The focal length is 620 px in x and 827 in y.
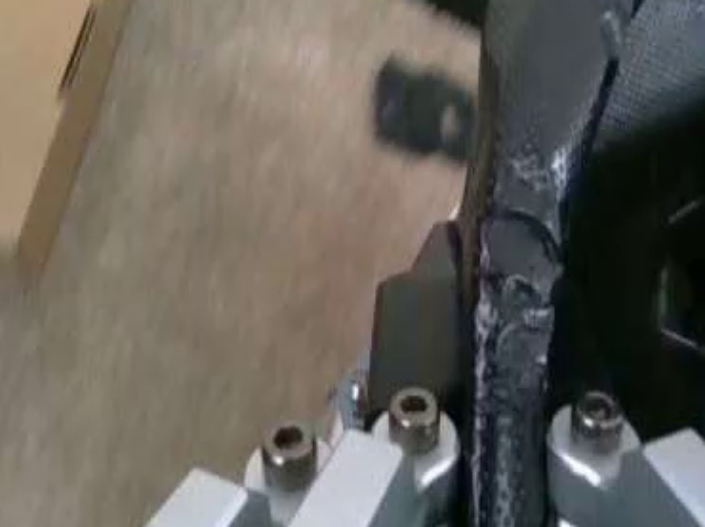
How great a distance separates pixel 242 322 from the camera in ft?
1.26

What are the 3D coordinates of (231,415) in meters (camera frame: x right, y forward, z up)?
(-0.068, 0.363, -0.065)

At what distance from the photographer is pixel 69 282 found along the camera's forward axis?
0.36m

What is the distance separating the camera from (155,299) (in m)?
0.37

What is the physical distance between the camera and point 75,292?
359 millimetres

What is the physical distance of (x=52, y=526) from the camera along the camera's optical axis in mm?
315

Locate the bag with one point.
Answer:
[503, 352]

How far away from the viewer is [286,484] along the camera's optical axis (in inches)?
3.49

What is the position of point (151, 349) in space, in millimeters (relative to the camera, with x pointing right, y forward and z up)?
(-111, 360, -36)

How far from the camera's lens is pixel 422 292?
4.46 inches

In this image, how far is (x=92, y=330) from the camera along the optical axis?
13.97 inches
